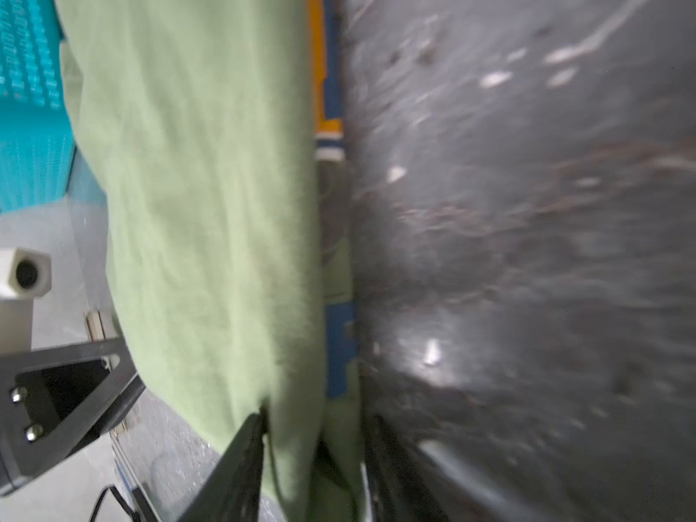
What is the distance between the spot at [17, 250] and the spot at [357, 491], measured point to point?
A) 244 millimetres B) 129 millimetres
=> A) 244 millimetres
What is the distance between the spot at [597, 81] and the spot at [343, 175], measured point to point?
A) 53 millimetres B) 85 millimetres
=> A) 53 millimetres
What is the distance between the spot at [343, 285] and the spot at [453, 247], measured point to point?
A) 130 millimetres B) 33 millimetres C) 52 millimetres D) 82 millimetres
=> B) 33 millimetres
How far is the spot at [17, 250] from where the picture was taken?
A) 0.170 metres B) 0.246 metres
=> A) 0.170 metres
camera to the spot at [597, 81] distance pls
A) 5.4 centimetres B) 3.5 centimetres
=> A) 5.4 centimetres
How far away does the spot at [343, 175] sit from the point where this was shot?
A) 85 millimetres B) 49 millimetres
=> A) 85 millimetres
